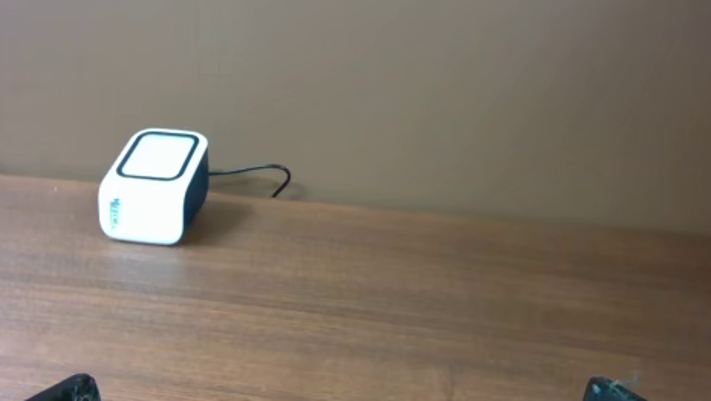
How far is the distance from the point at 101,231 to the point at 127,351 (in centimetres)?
20.4

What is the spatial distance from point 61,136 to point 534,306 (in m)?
0.602

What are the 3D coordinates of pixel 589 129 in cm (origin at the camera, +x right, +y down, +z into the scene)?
(27.2, -8.2, 58.6)

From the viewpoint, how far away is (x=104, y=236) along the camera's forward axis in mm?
512

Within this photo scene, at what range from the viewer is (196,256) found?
0.487 metres

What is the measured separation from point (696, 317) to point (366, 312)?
0.305 metres

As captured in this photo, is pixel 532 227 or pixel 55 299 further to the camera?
pixel 532 227

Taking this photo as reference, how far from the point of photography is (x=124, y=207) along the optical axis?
19.23 inches

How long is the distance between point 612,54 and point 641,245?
0.220 metres

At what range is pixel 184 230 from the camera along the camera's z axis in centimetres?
50.1

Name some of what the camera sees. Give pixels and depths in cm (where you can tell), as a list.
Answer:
- thin cable [274, 167]
- scanner [155, 185]: 49.1 cm

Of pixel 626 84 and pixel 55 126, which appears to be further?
pixel 55 126

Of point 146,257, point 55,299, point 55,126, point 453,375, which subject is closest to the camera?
point 453,375

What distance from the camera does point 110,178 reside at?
0.495m

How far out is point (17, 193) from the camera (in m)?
0.589

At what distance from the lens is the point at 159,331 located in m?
0.382

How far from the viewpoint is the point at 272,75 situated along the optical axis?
23.08 inches

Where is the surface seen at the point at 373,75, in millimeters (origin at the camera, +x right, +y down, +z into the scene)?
(21, -143, 579)
